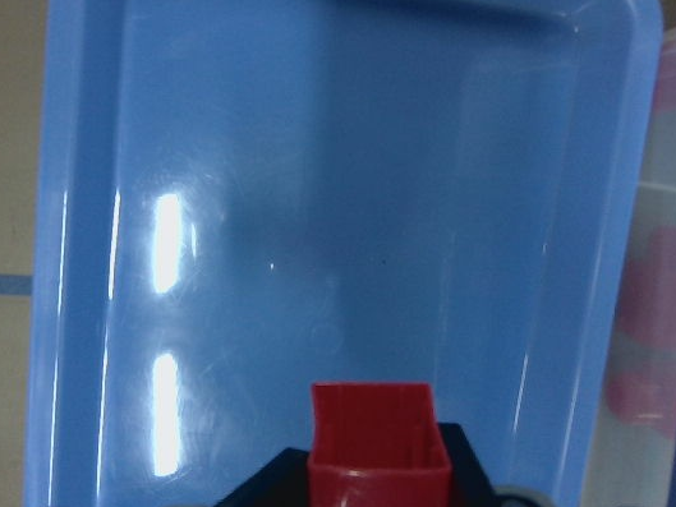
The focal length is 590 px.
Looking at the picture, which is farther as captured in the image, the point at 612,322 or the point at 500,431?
the point at 500,431

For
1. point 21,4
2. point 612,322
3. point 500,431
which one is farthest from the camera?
point 500,431

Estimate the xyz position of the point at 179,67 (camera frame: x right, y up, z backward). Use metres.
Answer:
(-0.074, 0.087, -0.274)

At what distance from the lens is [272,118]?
0.28m

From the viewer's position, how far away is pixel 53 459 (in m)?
0.27

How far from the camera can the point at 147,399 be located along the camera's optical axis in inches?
11.74

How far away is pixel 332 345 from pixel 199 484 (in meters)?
0.10

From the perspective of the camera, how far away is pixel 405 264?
304 mm

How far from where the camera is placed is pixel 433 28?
0.940ft

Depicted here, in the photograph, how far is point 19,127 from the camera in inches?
10.60

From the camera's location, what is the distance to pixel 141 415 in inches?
11.79

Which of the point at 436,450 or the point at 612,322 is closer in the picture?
the point at 436,450

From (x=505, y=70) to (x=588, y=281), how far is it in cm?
11.0

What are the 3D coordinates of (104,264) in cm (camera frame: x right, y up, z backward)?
(-11.2, -0.5, -28.0)

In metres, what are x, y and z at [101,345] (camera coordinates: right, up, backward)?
(-0.116, -0.045, -0.288)

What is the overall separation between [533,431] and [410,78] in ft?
0.61

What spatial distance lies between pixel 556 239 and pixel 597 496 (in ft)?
0.43

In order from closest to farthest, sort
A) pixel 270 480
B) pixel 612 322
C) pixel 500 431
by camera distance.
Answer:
pixel 270 480 < pixel 612 322 < pixel 500 431

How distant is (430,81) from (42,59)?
0.596 ft

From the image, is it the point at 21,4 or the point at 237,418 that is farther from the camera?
the point at 237,418

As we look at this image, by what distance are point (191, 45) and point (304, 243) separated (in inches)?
4.25

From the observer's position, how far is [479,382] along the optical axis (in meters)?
0.32

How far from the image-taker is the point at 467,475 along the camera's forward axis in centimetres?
13.0
